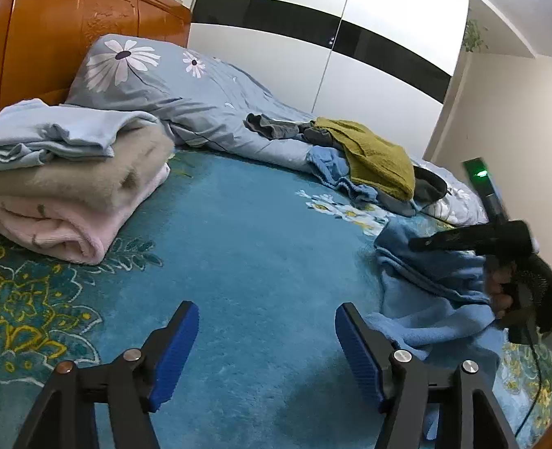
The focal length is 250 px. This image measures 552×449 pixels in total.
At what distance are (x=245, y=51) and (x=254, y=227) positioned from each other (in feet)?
5.461

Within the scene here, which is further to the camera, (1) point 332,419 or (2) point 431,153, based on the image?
(2) point 431,153

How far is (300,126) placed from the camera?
2.246ft

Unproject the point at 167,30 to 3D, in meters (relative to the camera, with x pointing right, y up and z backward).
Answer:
(-0.525, 0.990, -0.899)

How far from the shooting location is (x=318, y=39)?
1408mm

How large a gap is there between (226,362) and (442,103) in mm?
2269

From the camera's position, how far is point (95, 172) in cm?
17.9

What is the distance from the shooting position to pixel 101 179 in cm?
18.3

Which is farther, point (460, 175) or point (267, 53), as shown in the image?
point (460, 175)

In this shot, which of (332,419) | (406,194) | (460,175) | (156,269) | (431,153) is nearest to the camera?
(332,419)

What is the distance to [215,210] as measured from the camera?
351mm

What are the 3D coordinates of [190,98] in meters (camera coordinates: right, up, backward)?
(-0.205, 0.310, -0.535)

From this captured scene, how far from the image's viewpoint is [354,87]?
1.578 m

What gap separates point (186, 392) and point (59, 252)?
18.4cm

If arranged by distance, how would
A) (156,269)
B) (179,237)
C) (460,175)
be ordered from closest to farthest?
(156,269), (179,237), (460,175)

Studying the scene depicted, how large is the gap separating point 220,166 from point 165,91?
0.854 feet

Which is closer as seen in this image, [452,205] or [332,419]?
[332,419]

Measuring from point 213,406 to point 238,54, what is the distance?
6.191ft

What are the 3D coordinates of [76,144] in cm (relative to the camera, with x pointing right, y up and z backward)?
(-17.9, 7.6, -16.7)

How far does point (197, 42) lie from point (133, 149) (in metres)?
1.745

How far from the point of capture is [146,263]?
0.748 feet

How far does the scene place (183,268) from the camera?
23.9cm

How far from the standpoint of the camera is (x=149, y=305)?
0.188 metres
